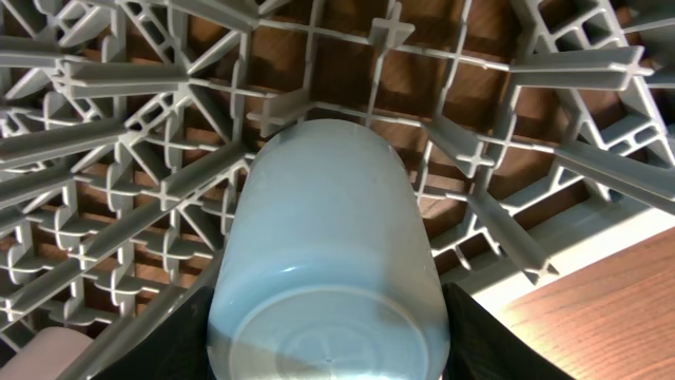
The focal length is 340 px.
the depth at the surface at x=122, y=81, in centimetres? approximately 14.3 centimetres
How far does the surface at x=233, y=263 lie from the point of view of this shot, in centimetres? approximately 8.2 centimetres
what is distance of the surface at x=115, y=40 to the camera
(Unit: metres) approximately 0.189 metres
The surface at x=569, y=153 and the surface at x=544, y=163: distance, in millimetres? approximately 30 millimetres
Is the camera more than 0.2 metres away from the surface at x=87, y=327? yes
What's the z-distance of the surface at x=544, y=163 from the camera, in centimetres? approximately 20.5 centimetres
